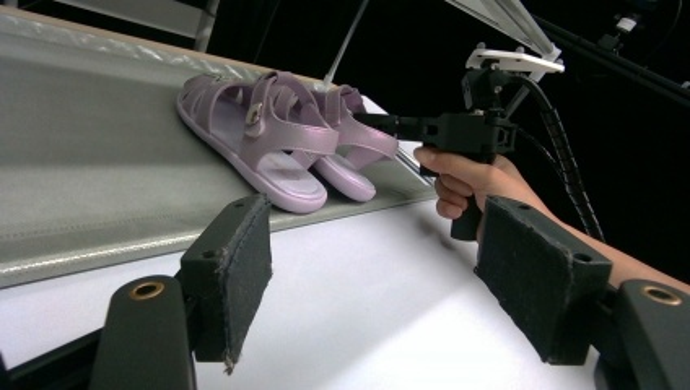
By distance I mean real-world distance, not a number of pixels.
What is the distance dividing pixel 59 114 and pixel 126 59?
0.12 meters

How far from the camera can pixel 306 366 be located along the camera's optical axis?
17.6cm

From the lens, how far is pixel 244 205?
93 millimetres

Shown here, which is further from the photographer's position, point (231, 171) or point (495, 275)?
point (231, 171)

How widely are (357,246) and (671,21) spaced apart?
49.10 inches

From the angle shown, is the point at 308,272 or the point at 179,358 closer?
the point at 179,358

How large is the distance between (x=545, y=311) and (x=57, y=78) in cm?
32.9

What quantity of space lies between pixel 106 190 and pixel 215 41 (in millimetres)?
1608

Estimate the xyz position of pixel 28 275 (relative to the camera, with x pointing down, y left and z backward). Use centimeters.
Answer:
(3.3, 12.9, -14.3)

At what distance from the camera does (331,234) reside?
27.0 centimetres

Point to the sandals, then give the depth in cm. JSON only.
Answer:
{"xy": [277, 135], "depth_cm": 22.9}

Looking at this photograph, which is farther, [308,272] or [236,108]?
[236,108]

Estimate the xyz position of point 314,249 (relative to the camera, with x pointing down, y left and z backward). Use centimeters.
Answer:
(3.8, 2.1, -24.8)

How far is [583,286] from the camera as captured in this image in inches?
2.69

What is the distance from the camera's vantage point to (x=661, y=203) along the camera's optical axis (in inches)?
39.26

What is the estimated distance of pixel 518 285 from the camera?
8.5 cm

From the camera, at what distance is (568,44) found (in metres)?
1.09

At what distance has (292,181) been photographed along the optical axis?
0.26 metres
